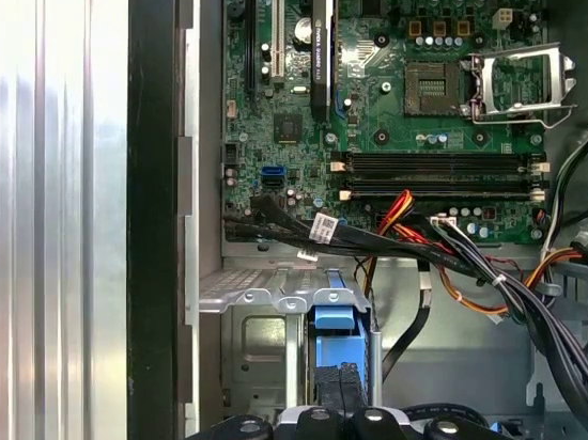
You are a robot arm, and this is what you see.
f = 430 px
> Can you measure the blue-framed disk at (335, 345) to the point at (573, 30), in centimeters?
28.1 centimeters
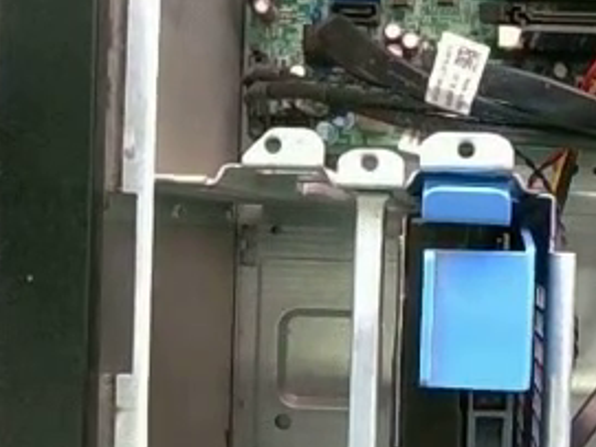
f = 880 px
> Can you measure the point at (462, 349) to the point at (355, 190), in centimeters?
3.6 centimeters
